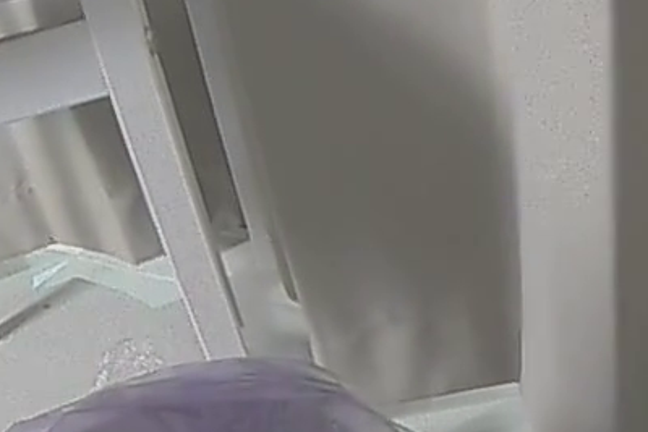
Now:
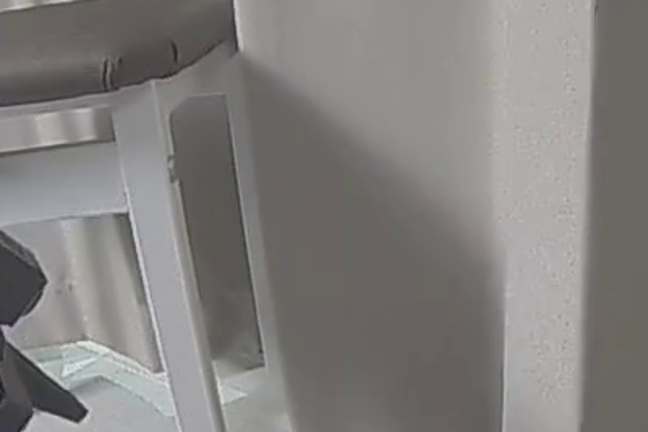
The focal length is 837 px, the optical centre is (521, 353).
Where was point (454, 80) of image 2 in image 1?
out of view
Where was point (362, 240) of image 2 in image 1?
[353, 93]
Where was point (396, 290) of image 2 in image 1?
[394, 142]
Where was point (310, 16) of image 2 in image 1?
out of view
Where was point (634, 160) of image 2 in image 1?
out of view
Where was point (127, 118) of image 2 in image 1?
out of view
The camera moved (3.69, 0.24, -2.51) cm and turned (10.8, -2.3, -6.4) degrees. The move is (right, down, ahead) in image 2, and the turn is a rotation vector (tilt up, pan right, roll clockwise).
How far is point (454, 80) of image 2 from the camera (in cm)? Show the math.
Match in image 1: out of view, so can't triangulate
Estimated depth ≈ 50.6 cm
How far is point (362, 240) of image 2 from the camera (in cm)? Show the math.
Match in image 1: (353, 93)
Lens distortion: too large to triangulate
Estimated depth ≈ 55.5 cm
